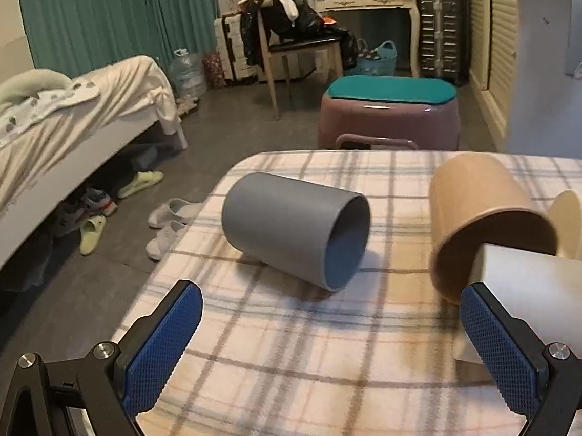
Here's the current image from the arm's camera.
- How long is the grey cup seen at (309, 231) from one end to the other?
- about 116mm
